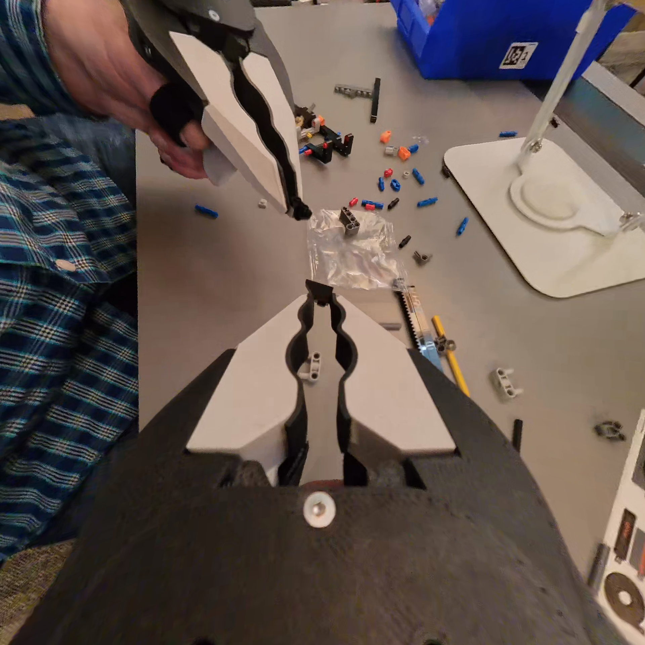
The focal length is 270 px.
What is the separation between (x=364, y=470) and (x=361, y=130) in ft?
1.289

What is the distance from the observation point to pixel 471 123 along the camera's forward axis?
37.5cm

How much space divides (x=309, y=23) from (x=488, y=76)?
0.324m

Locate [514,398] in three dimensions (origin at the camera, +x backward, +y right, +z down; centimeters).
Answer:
(-21.5, 15.2, 6.1)

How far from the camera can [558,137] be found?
1.221ft

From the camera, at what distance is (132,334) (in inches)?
9.98

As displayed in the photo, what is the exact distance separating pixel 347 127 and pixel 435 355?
320 millimetres

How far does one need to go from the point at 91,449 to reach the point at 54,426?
0.032 m

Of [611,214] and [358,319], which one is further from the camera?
[611,214]

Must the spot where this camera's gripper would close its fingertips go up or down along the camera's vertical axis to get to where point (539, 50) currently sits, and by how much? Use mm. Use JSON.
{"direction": "up", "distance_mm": 383}

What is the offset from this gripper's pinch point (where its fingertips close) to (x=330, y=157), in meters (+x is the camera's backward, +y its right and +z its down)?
(-0.156, 0.008, -0.173)

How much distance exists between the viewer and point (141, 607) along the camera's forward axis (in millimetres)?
39

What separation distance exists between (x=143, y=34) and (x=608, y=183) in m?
0.488

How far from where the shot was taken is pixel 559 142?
36.8cm

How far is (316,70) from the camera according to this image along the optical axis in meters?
0.412

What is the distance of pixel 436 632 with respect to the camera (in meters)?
0.037

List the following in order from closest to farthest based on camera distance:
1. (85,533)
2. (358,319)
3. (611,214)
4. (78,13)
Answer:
(85,533), (358,319), (78,13), (611,214)

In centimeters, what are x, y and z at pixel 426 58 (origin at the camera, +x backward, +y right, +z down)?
(-39.0, 14.9, -38.1)

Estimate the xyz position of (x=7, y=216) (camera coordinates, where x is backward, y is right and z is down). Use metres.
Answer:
(-0.148, -0.172, -0.058)

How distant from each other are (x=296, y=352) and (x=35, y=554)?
42.93 inches

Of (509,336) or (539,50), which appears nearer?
(509,336)

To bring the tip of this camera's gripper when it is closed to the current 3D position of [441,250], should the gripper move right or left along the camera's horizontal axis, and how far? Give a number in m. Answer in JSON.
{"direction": "right", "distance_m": 0.121}

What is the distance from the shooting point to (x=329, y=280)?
0.250m

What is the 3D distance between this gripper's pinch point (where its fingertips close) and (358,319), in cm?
4.7

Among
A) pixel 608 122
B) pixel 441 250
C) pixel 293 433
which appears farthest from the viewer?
pixel 608 122

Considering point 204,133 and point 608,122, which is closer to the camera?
point 204,133

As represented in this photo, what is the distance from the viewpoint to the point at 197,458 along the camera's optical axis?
0.061 meters
